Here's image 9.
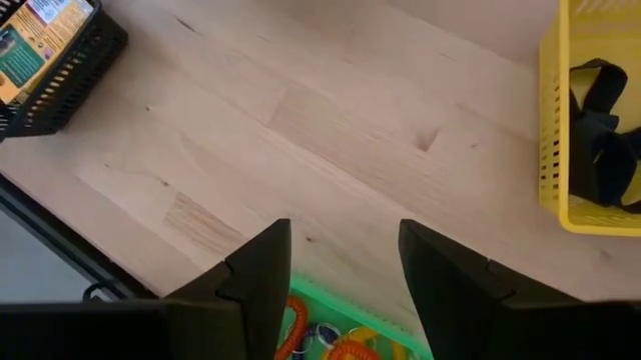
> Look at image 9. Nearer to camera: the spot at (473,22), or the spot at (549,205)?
spot at (549,205)
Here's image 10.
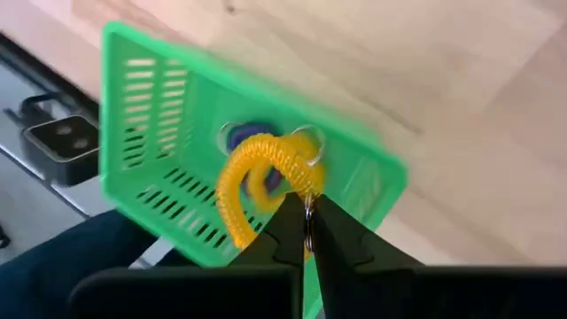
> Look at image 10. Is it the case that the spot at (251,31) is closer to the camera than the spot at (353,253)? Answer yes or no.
no
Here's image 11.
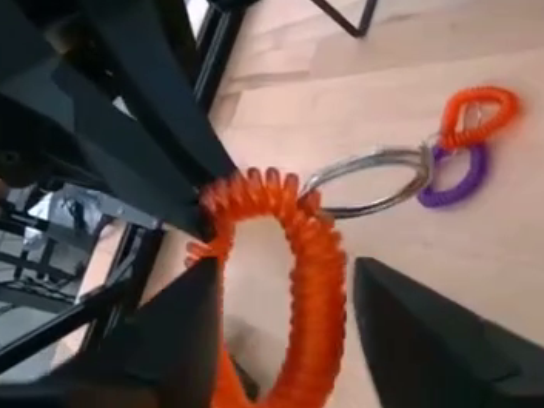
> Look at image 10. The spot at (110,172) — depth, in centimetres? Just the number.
18.1
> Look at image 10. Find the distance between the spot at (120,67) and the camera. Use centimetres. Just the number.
15.1
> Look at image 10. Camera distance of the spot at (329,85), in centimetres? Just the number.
16.4
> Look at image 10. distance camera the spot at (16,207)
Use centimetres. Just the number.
234.3
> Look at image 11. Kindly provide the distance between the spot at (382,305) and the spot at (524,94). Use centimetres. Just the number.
28.5
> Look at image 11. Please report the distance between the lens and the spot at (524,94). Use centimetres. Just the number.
32.3
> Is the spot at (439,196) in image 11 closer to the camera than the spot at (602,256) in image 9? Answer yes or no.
no
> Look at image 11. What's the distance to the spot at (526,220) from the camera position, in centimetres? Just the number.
29.5
